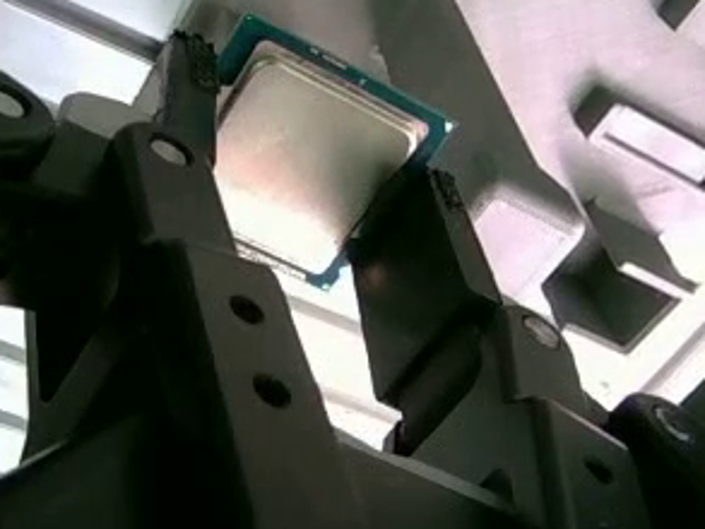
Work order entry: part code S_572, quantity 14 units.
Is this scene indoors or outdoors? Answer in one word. Indoors
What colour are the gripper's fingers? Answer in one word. Black
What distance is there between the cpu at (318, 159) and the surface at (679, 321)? It's about 0.323 metres.
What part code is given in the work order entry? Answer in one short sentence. The part code is S_572.
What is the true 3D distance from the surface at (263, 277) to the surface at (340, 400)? Around 0.356 metres, point to point.
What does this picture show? A black robotic gripper is holding a square computer processor with a metal lid above a pale, blurry work area.
